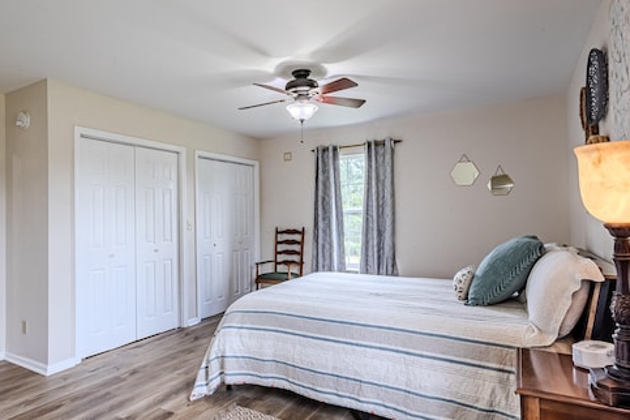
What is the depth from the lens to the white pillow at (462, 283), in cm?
261.5
